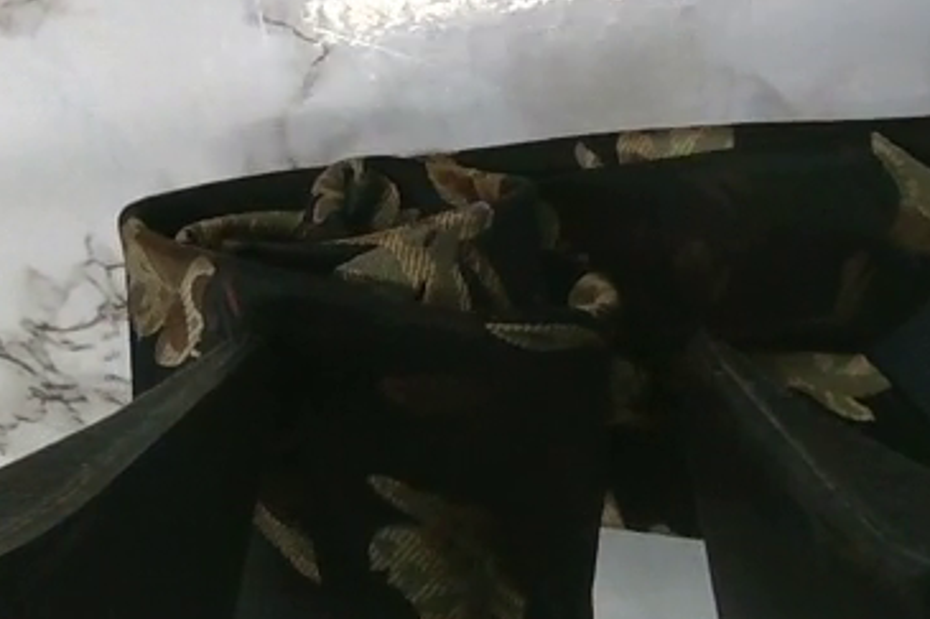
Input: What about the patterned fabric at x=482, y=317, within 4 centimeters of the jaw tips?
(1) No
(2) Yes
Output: 2
